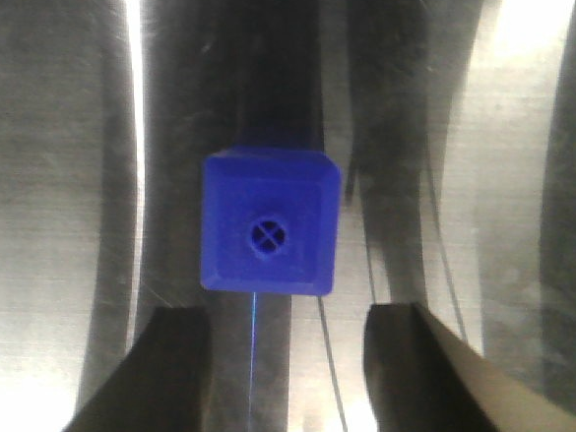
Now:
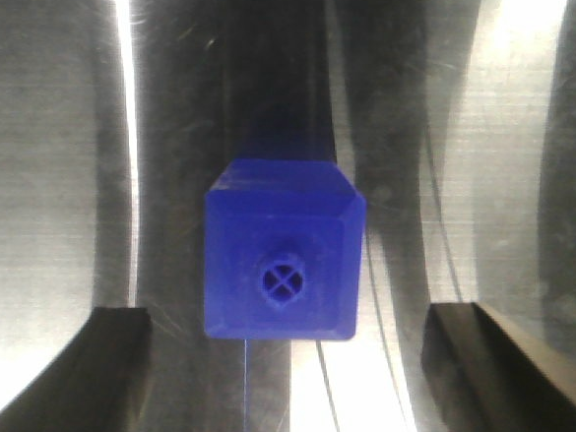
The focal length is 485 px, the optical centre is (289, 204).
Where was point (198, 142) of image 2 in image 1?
[200, 129]
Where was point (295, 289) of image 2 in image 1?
[279, 243]
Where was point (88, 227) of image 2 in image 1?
[98, 205]
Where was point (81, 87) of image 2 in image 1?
[97, 77]
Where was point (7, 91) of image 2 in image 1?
[31, 79]
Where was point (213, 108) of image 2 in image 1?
[214, 99]
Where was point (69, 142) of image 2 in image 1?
[84, 126]
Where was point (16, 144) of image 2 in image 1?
[36, 127]
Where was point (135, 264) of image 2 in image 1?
[139, 240]
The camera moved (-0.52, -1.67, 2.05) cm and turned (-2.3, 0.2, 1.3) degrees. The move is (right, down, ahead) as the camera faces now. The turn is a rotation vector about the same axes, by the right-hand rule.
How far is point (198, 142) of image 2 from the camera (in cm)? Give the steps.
Same point in image 1: (200, 129)
Lens distortion: small
Corrected for the turn = (200, 129) rotated by (2.3, -0.2, -1.3) degrees = (196, 111)
Shift in y = 111 - 142 = -31 px
Pixels from centre = 111 - 204 = -93 px
Depth = (focal length · move down - pixels from centre · move ahead) / shift = (485 · (-1.67) - (-93) · 2.05) / (-31) = (-809.95 - (-190.65)) / (-31) = -619.3 / (-31) = 20.0 cm
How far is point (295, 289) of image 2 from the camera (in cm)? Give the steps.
Same point in image 1: (279, 243)
Lens distortion: small
Corrected for the turn = (279, 243) rotated by (2.3, -0.2, -1.3) degrees = (278, 224)
Shift in y = 224 - 289 = -65 px
Pixels from centre = 224 - 204 = 20 px
Depth = (focal length · move down - pixels from centre · move ahead) / shift = (485 · (-1.67) - 20 · 2.05) / (-65) = (-809.95 - 41) / (-65) = -850.95 / (-65) = 13.1 cm
